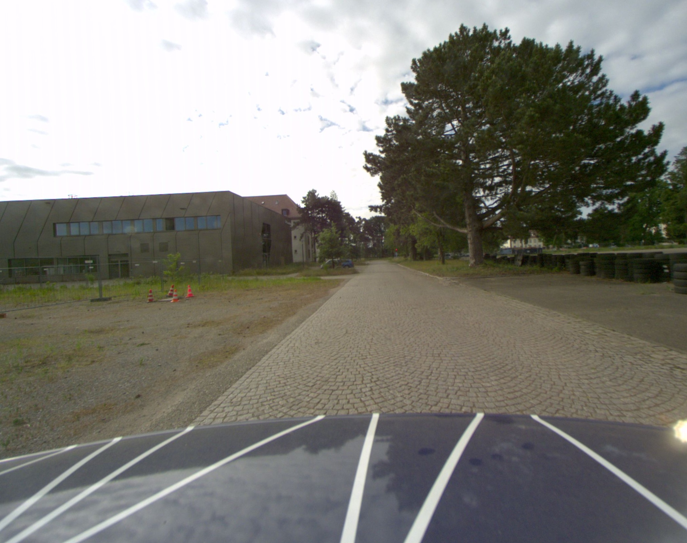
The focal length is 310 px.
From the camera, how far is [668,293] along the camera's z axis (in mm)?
8173

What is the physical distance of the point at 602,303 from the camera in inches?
305

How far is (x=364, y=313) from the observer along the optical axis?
9.30m

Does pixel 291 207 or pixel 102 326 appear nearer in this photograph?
pixel 102 326

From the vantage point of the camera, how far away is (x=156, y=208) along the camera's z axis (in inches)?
1542

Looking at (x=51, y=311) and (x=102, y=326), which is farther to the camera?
(x=51, y=311)

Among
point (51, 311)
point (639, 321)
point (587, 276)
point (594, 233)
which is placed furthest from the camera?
point (594, 233)

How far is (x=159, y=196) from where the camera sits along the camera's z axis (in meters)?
39.0

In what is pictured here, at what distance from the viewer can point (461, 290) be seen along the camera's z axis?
13.0 metres

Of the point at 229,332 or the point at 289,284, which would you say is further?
the point at 289,284

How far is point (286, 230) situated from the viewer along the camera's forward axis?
6102 cm

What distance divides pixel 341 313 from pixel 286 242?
52.8 meters

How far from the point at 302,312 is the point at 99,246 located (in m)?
40.8

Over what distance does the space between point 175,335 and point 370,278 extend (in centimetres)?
1634

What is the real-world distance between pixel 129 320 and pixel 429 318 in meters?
9.10

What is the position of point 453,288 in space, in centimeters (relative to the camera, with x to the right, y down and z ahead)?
(523, 79, 1401)

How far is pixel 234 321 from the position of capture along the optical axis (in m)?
9.13

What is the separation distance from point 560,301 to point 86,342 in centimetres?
1232

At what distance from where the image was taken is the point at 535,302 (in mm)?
8714

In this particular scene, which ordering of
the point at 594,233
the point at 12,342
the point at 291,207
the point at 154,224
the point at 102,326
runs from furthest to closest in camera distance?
the point at 291,207
the point at 154,224
the point at 594,233
the point at 102,326
the point at 12,342

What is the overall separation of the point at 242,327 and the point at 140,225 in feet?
131

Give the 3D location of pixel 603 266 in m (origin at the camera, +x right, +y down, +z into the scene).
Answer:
(12.10, -0.24, 13.06)

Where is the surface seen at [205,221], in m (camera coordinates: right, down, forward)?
(-16.96, -6.30, 40.89)
